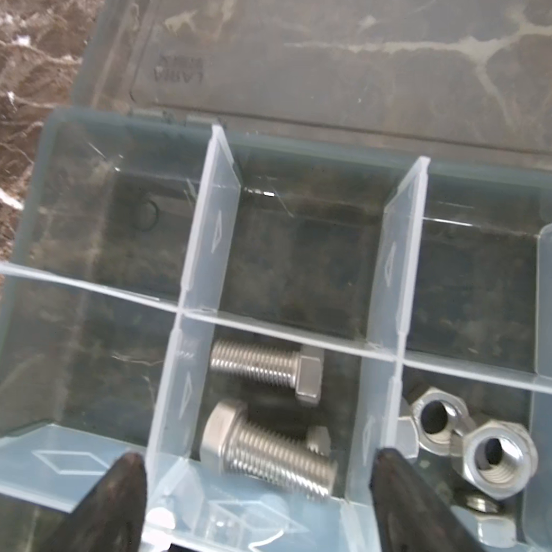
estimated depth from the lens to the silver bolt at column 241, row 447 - 5.9 in
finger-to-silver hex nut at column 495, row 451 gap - 4.0 in
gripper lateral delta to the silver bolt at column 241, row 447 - 0.3 in left
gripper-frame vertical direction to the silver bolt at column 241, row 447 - down
